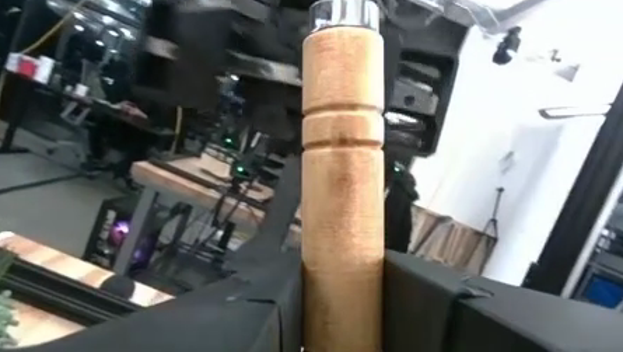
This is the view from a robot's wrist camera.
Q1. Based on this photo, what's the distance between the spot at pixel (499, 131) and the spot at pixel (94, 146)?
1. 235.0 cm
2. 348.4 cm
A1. 2. 348.4 cm

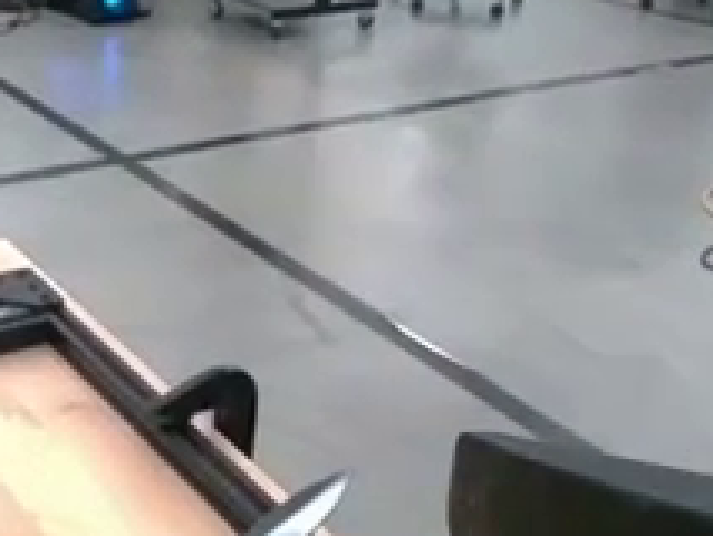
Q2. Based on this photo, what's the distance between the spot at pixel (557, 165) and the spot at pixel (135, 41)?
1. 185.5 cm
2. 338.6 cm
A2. 1. 185.5 cm

